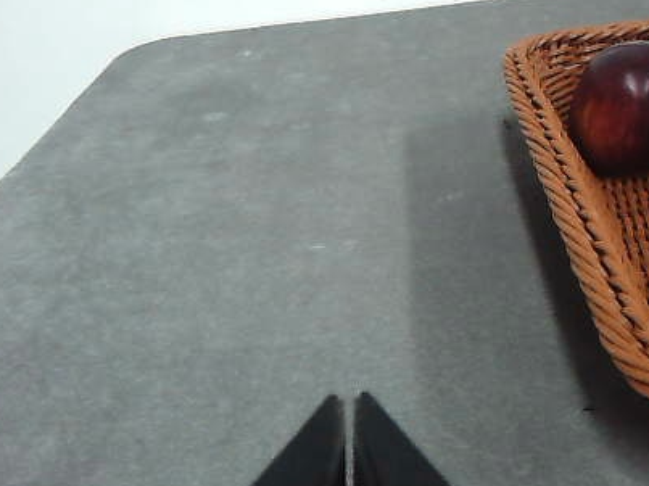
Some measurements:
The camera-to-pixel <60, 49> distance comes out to 73.8 centimeters.
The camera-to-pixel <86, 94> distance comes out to 65.3 centimeters.
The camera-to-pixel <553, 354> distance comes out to 28.7 centimeters.
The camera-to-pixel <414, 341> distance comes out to 30.5 centimeters.
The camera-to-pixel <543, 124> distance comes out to 32.2 centimeters.
